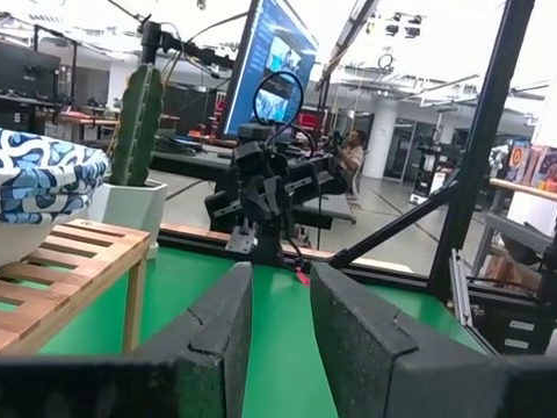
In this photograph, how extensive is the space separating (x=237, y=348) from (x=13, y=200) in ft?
0.56

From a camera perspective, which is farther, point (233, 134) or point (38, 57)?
point (38, 57)

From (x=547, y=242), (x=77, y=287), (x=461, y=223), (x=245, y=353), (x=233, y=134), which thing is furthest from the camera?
(x=547, y=242)

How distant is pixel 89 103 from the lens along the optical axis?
16.229 feet

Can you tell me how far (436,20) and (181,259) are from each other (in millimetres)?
5380

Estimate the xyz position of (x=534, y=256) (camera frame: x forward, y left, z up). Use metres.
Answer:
(3.280, -2.117, -0.393)

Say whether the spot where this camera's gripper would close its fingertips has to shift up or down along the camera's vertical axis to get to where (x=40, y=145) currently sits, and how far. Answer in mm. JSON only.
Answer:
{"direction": "up", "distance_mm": 72}

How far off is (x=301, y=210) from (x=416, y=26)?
4.79 meters

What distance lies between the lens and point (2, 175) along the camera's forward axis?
168 millimetres

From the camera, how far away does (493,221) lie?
377.4cm

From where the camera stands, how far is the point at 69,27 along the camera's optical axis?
4.68 m

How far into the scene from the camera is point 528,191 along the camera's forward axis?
3329mm

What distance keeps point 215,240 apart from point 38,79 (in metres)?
4.86

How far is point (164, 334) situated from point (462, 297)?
2.560ft

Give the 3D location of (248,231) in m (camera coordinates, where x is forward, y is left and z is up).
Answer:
(0.888, 0.072, -0.054)

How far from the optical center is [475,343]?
635mm

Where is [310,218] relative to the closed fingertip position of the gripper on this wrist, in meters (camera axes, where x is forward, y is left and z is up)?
(1.100, -0.097, -0.012)

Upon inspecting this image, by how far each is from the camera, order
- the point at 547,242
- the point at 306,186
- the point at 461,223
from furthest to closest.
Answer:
1. the point at 547,242
2. the point at 461,223
3. the point at 306,186

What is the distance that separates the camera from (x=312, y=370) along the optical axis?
460mm

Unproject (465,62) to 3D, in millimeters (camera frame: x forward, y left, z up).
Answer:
(5052, -2404, 1894)

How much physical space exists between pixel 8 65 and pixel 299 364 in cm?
532.4

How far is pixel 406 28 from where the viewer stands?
5031 mm

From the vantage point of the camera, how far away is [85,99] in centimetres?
492.1

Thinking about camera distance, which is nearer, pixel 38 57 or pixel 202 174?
pixel 202 174

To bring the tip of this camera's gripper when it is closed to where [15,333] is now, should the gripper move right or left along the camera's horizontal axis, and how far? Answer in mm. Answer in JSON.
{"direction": "left", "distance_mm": 123}

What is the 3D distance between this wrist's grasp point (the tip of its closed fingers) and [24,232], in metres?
0.18

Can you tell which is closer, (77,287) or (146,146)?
(77,287)
